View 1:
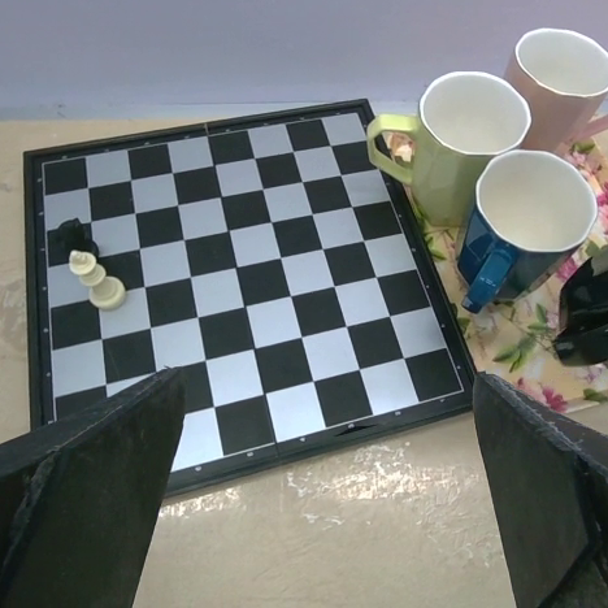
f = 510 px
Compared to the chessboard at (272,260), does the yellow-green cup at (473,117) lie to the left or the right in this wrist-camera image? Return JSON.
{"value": "right"}

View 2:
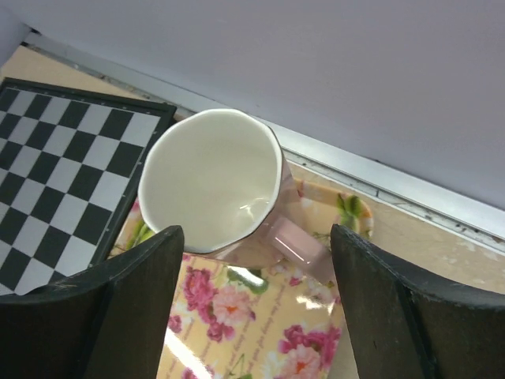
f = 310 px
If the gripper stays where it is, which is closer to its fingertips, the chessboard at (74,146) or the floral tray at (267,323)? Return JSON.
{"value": "floral tray"}

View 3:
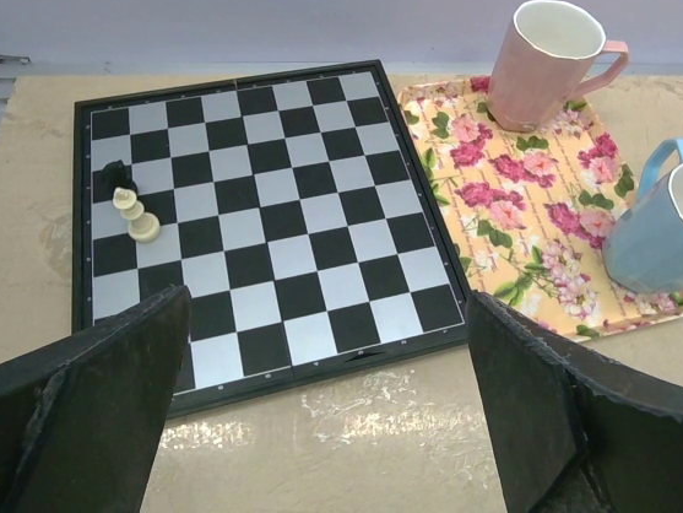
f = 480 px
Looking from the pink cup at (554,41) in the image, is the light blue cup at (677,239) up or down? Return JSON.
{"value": "down"}

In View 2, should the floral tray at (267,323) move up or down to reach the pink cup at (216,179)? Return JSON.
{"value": "up"}

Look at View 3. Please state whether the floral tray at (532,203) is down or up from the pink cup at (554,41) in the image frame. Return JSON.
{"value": "down"}

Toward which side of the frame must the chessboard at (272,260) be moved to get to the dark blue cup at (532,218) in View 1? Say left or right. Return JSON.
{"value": "right"}

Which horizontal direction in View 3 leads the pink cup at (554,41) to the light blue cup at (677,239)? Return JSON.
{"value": "right"}

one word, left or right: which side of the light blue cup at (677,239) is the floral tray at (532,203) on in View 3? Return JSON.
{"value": "left"}

